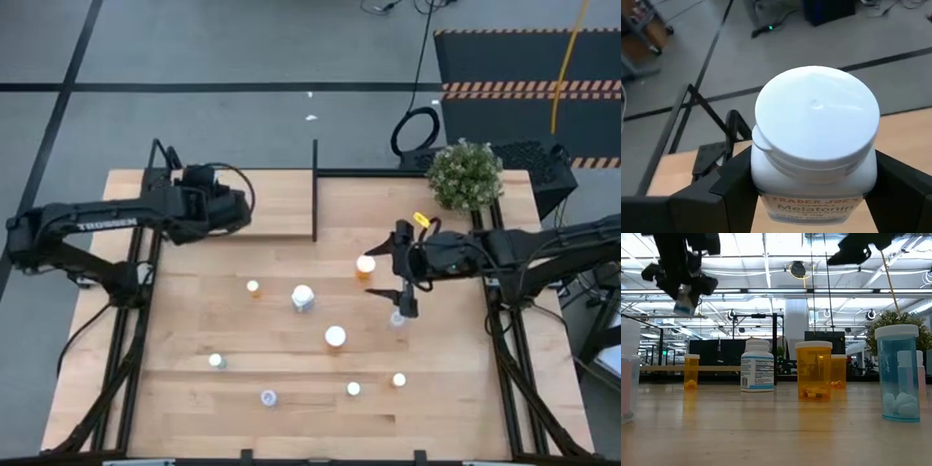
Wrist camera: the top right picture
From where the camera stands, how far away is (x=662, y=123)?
1.992m

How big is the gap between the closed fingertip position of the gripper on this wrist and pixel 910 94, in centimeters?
148.6

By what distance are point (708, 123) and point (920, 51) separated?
68.64 inches

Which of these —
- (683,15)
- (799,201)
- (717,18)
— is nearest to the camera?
(799,201)

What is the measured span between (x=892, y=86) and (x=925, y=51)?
1.370 feet

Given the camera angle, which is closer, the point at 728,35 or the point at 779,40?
the point at 779,40

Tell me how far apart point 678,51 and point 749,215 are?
3.172 meters

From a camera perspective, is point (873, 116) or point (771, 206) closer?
point (873, 116)

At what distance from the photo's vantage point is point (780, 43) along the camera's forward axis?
2165 mm

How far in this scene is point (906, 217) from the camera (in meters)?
0.063

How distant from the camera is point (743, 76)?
2.030m

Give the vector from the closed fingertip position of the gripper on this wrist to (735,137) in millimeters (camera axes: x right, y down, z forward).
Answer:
(-87, 16, 259)

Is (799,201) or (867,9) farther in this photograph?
(867,9)

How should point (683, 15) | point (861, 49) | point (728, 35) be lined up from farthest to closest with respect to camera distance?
point (683, 15)
point (728, 35)
point (861, 49)

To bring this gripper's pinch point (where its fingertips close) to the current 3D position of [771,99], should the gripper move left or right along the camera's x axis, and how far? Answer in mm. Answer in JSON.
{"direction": "left", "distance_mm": 17}

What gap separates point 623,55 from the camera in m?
2.885

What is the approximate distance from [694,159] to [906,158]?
37.4cm

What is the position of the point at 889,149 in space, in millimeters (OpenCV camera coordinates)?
(150, 44, 270)

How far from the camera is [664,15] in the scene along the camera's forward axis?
3.774 metres

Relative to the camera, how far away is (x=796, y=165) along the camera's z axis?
63mm

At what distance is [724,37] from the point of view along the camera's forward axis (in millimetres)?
2647

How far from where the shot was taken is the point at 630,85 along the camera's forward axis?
2.655 m

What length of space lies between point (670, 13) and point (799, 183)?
4.540 metres

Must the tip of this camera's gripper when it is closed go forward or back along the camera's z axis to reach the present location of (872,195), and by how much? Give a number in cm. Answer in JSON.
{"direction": "back", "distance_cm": 2.5}

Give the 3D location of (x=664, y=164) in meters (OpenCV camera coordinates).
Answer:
(-0.234, 0.099, 0.446)

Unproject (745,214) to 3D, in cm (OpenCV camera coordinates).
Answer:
(-1.2, 3.7, 7.9)

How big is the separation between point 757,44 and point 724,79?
22.21 inches
